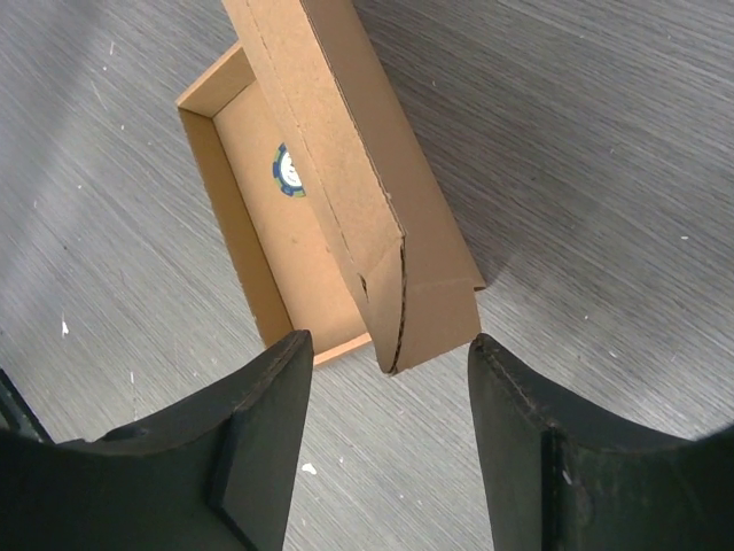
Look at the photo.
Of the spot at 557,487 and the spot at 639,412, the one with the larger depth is the spot at 639,412.
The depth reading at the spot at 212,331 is 14.6 in.
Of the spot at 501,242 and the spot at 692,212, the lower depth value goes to the spot at 692,212.
